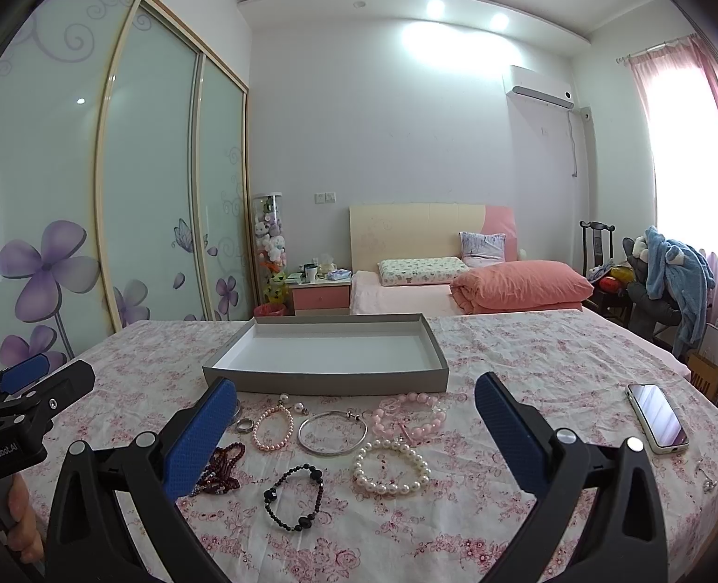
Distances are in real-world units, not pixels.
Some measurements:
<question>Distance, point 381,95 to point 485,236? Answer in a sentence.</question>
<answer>The distance separating point 381,95 and point 485,236 is roughly 5.1 feet.</answer>
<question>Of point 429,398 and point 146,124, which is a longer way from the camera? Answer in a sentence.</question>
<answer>Of the pair point 429,398 and point 146,124, the one farther out is point 146,124.</answer>
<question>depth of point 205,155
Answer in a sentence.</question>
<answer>Point 205,155 lies at roughly 5.1 feet from the camera.</answer>
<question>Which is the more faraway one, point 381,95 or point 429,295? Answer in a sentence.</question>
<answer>Seen from the camera, of point 381,95 and point 429,295 the further one is point 381,95.</answer>
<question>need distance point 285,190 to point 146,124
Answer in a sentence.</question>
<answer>The distance separating point 285,190 and point 146,124 is roughly 4.8 feet.</answer>
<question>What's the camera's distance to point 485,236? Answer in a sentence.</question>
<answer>The image puts point 485,236 at a depth of 7.4 feet.</answer>
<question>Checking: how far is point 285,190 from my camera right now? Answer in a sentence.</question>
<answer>The camera is separated from point 285,190 by 7.6 feet.</answer>
